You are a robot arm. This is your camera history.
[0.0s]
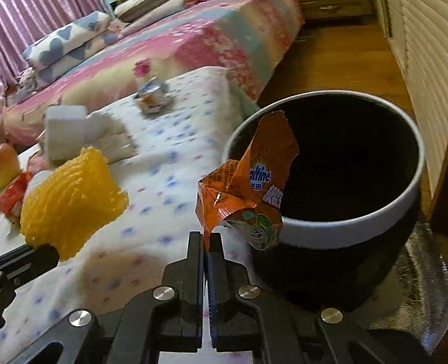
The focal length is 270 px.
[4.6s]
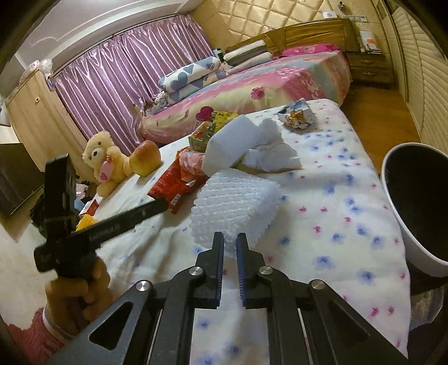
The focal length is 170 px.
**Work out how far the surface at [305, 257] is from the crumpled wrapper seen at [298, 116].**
My estimate is 208 mm.

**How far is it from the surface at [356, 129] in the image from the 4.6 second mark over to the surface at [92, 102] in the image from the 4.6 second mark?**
roughly 2879 mm

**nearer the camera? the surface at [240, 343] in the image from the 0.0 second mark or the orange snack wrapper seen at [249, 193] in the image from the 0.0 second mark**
The surface at [240, 343] in the image from the 0.0 second mark is closer.

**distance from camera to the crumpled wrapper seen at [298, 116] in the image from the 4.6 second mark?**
Somewhere near 233 mm.

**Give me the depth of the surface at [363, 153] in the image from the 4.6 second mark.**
That's 162 mm.

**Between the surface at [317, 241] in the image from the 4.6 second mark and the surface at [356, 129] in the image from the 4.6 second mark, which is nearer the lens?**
The surface at [317, 241] in the image from the 4.6 second mark sits closer.

